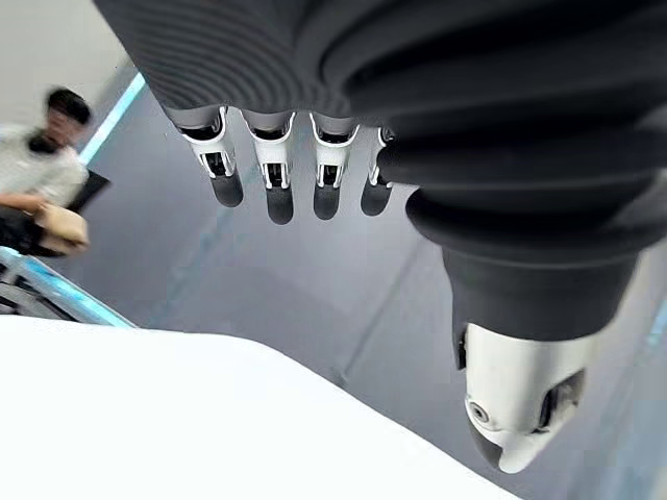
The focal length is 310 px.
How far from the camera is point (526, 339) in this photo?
0.251 ft

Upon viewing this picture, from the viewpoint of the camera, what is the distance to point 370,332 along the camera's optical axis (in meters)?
1.007

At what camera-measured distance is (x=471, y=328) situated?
0.087 meters

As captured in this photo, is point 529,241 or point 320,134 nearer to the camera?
point 529,241

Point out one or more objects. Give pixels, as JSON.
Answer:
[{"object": "person", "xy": [47, 168]}]

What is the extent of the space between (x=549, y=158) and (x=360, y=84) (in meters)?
0.039

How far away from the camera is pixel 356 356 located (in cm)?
99.9

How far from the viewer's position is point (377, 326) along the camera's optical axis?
3.304 feet

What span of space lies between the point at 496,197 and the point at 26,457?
234mm

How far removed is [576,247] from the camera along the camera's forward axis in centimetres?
5.2

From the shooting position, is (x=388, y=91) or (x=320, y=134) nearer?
(x=388, y=91)

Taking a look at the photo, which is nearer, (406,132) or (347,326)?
(406,132)

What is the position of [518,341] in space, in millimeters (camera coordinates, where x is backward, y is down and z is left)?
(-78, 20, -44)

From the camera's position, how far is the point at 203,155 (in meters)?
0.153

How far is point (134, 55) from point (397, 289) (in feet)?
3.206

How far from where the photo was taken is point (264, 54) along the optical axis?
6.1 cm

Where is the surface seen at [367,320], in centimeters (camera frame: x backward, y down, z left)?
(-101.8, 19.6, -8.3)
